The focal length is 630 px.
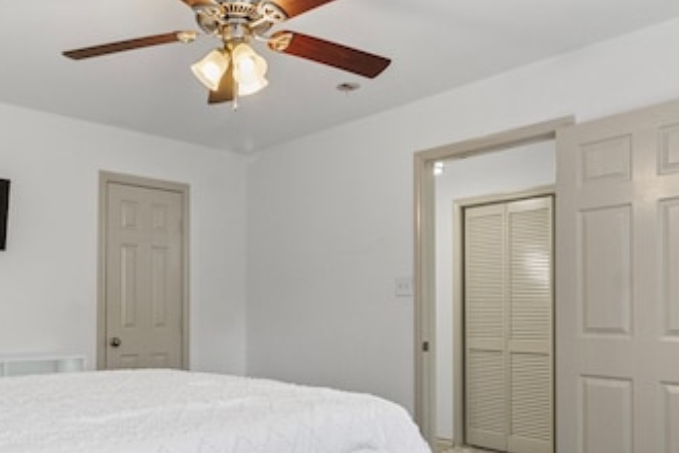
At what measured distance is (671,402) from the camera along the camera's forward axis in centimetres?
294

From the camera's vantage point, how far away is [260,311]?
5.07 metres

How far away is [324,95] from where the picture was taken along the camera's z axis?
13.3 feet

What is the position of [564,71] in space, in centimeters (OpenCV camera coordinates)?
(113, -78, 359)

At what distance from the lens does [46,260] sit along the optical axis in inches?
159

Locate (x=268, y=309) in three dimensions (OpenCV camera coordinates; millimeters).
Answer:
(-582, 673, 5005)

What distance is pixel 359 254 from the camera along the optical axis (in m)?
4.44

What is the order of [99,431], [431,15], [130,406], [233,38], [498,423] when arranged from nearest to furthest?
[99,431], [130,406], [233,38], [431,15], [498,423]

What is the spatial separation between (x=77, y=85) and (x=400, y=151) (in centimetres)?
204

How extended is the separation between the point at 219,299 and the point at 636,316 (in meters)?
3.04

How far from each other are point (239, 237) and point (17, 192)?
1.84 m

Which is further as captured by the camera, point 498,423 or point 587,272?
point 498,423

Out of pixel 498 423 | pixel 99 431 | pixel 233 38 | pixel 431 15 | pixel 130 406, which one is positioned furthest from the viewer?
pixel 498 423

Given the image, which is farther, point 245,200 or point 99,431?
point 245,200

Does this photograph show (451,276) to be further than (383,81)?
Yes

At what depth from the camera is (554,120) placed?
3588 millimetres

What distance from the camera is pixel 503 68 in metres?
3.76

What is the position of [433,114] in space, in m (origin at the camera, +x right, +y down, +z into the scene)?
(0.55, -0.67, 4.12)

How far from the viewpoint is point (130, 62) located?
11.2 feet

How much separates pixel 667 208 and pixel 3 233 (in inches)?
142

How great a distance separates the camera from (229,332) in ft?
16.6

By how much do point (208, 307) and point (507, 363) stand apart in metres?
2.46

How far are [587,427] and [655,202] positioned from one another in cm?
109
